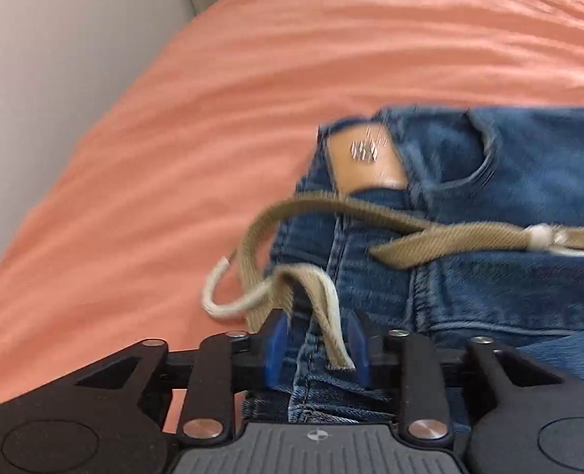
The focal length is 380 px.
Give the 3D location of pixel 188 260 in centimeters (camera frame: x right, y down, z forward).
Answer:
(-7.6, 1.7, 27.3)

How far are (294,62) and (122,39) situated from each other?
3.276 ft

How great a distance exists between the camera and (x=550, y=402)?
0.06m

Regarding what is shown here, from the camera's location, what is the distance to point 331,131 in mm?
303

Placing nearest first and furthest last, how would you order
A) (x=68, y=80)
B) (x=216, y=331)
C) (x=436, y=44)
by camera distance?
1. (x=216, y=331)
2. (x=436, y=44)
3. (x=68, y=80)

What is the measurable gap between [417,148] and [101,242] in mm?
272

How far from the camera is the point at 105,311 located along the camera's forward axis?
0.26 metres

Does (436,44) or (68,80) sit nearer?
(436,44)

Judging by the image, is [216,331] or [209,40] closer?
[216,331]

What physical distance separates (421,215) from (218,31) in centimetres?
53.5

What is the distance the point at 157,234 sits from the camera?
297 mm

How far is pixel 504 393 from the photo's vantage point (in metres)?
0.07

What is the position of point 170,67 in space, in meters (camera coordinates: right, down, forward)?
(-0.192, -0.259, 0.529)

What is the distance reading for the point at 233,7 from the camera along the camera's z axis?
0.67m

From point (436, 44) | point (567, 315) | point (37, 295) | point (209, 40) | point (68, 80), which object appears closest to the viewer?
point (567, 315)

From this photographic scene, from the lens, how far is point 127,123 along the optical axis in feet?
1.43

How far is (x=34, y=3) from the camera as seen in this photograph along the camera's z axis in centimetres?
68.3

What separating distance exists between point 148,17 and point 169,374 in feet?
5.01

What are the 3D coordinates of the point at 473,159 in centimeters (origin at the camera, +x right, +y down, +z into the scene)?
(12.3, -5.3, 23.7)

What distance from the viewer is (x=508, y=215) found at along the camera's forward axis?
8.12 inches

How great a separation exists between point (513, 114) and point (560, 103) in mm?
111

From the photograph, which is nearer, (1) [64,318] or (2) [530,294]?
(2) [530,294]

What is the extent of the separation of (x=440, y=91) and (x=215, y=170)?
233 millimetres
